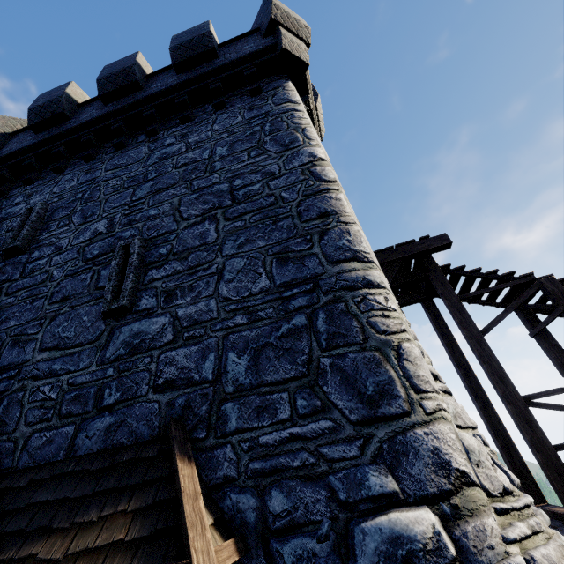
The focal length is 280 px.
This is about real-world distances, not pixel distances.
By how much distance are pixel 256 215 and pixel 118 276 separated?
2.56 m

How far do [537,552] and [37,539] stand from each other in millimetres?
4173

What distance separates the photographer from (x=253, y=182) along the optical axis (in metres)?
5.31

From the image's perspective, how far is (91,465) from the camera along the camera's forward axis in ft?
10.2

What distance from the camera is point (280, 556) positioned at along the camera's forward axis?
2.37 meters

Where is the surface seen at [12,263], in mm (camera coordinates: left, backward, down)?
(5844, -6121, -411)

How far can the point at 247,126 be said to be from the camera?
21.5ft

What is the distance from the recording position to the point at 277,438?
286cm

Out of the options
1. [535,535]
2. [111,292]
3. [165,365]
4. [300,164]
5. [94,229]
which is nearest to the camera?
[535,535]

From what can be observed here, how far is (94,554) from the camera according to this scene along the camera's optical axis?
2.27m

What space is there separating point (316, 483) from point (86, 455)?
8.87 feet

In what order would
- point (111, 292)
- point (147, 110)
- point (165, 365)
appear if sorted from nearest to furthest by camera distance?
point (165, 365) → point (111, 292) → point (147, 110)

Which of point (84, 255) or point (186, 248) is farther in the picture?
point (84, 255)

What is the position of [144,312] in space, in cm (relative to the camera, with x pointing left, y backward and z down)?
(210, -429, 46)

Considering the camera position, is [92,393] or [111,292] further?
[111,292]

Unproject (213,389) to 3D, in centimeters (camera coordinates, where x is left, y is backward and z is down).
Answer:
(81, -333, 126)

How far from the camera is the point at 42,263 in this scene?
19.0ft

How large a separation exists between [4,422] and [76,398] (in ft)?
3.71

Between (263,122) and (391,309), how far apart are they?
17.5ft

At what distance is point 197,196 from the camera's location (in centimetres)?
556

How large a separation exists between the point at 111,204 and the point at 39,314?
8.88ft

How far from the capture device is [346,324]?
331 cm
